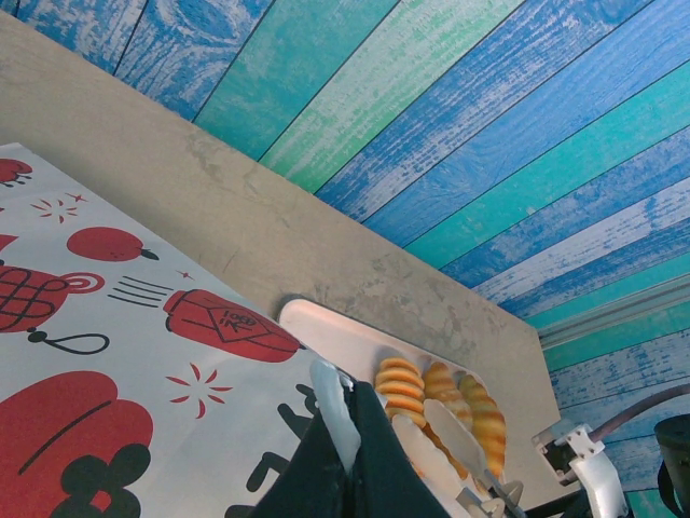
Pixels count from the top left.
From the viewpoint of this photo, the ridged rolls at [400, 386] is 48.6 centimeters away.
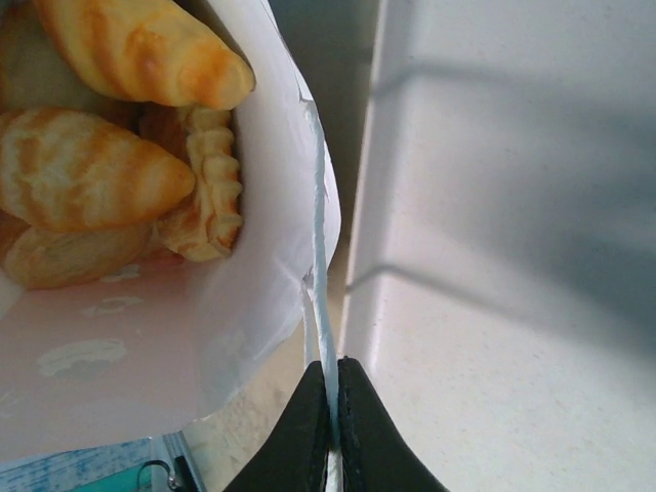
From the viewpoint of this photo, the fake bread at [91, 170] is 18.5 centimeters away.
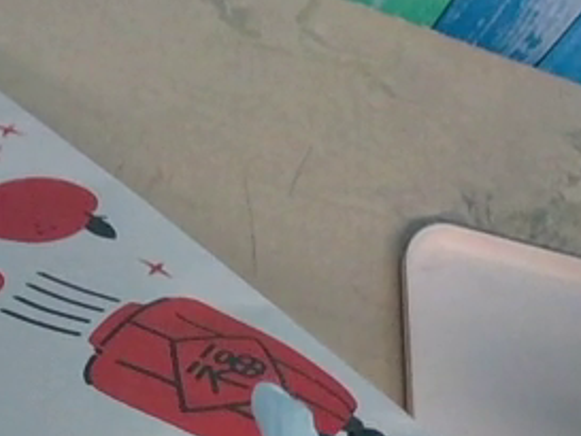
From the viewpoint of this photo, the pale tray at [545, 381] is 46.7 centimeters away.
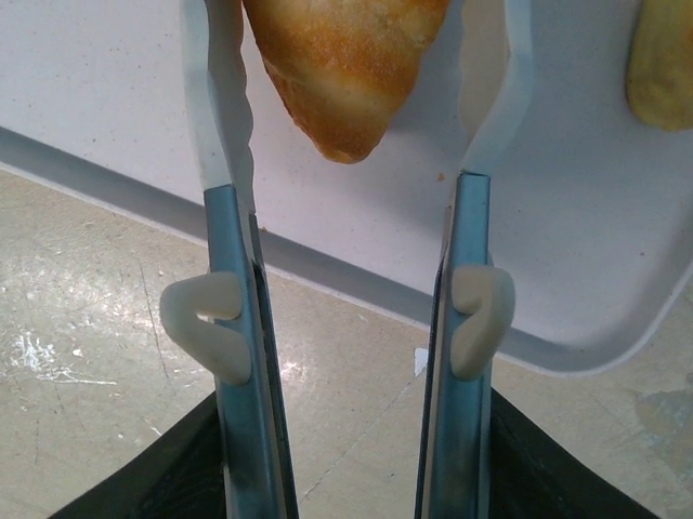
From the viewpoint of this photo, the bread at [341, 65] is 10.8 centimeters away.
